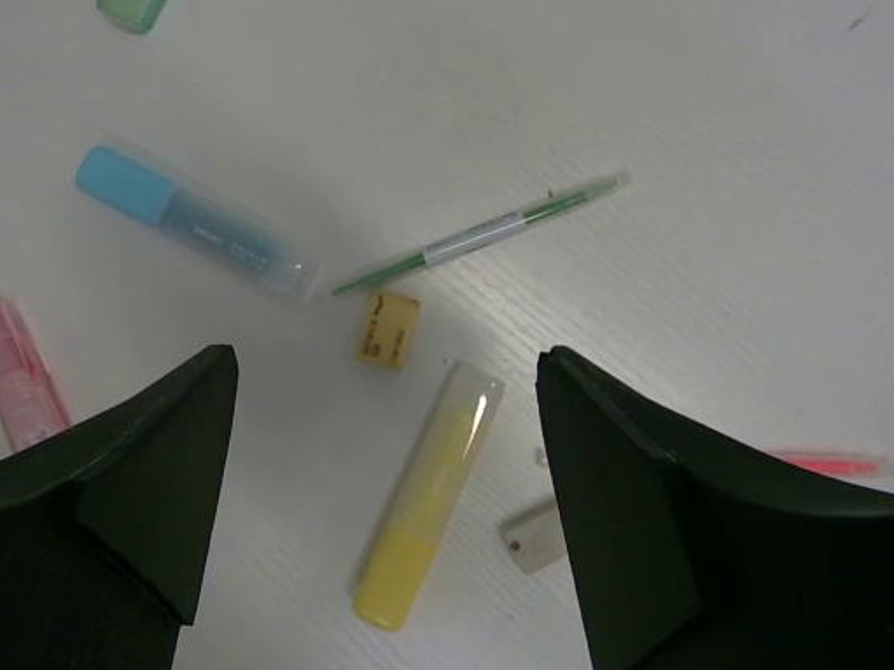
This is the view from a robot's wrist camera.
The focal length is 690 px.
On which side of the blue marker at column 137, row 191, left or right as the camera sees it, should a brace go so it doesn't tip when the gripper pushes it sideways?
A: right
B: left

B: left

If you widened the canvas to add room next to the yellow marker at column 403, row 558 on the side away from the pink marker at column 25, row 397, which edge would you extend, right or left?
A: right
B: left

A: right

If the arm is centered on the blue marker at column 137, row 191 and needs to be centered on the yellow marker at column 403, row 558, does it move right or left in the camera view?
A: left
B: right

B: right

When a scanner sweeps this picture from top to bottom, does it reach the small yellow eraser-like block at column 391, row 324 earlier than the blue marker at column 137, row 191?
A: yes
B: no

B: no

